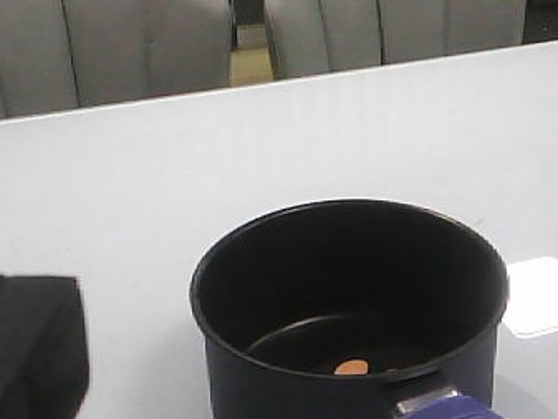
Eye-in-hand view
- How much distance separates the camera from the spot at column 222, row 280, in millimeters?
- The spot at column 222, row 280 lies at roughly 480mm from the camera.
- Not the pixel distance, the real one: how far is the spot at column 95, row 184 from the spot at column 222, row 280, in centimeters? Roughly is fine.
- Measured point to point, the spot at column 95, row 184 and the spot at column 222, row 280 are 31cm apart.
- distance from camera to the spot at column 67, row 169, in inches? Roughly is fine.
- The depth of the spot at column 67, row 169 is 31in.
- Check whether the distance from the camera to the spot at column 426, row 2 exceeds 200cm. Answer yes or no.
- no
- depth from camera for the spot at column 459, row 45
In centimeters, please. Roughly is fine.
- From the lens, the spot at column 459, row 45 is about 141cm away.
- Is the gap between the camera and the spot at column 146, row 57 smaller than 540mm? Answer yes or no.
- no
